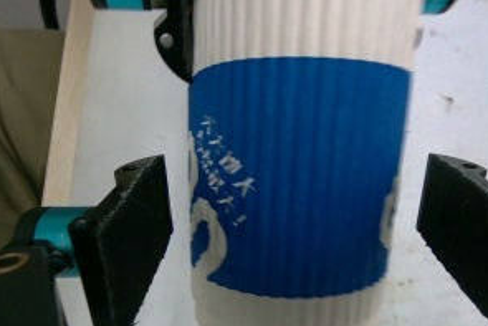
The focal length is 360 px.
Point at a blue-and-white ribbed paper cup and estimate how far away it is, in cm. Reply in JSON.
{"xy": [303, 60], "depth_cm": 7.3}
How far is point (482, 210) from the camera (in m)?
0.08
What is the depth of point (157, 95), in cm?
21.9
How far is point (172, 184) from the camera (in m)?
0.21
